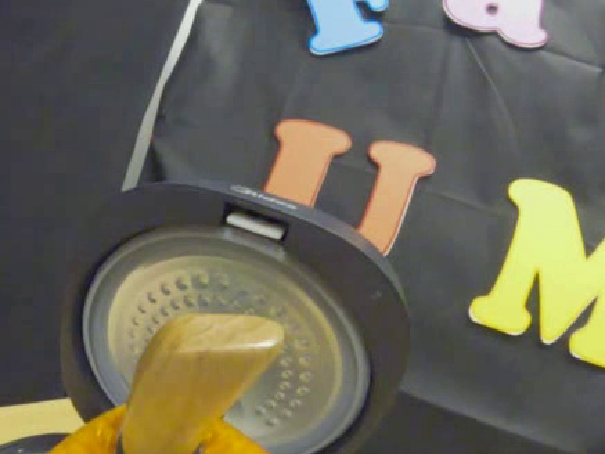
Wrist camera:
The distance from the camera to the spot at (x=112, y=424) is 11.4 cm.
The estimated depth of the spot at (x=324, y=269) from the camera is 22.5 cm.
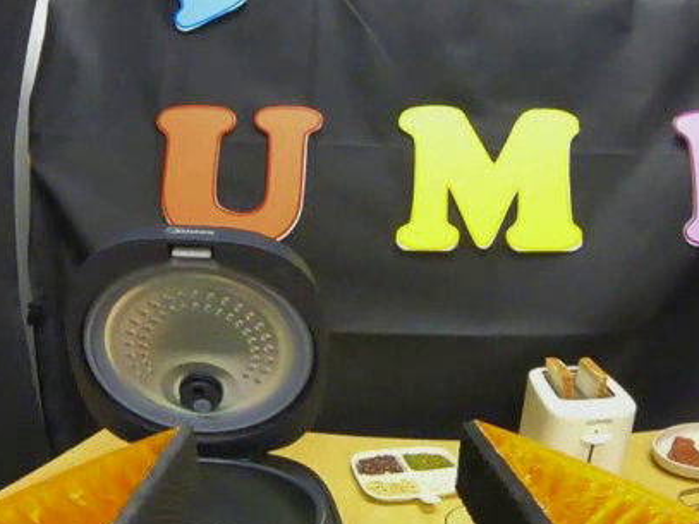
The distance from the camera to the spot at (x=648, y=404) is 89.9 cm.
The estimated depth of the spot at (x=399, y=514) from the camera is 63.1 cm.
